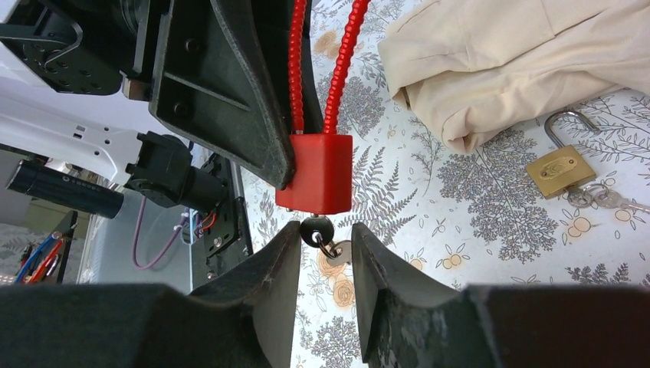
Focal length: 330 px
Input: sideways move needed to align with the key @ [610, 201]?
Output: 8.1 inches right, approximately.
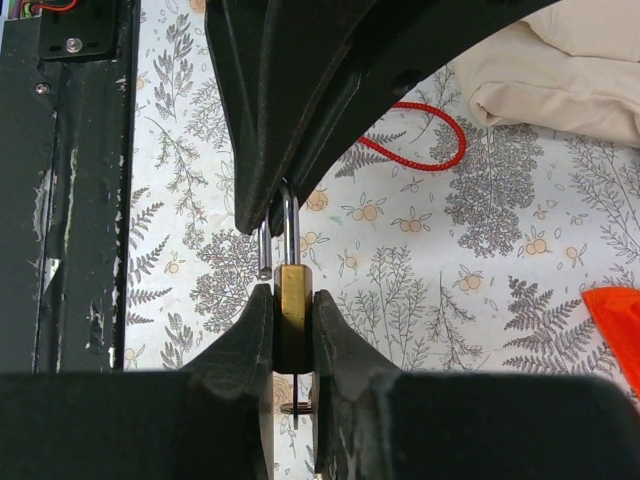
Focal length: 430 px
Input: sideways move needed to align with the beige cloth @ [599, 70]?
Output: 8.6 inches right, approximately.
